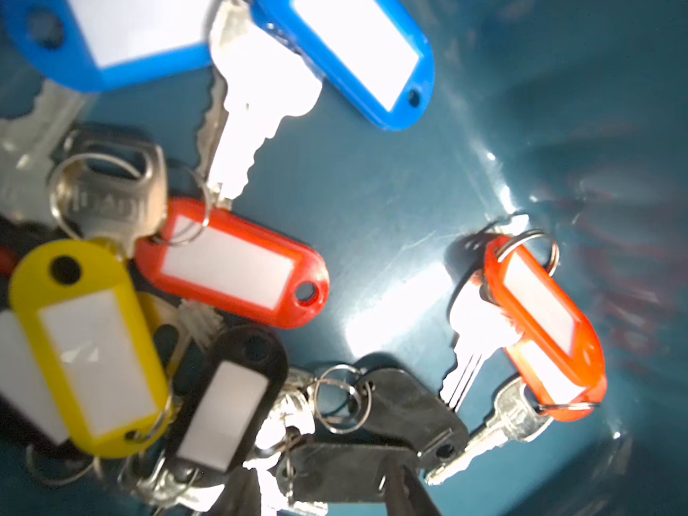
Which edge of the image, right or left, is the gripper closer to than the keys near (98, 347) is?
1) right 2) left
1) right
Does dragging the keys near (98, 347) leftward take it away from the middle of the image?
1) yes 2) no
1) yes
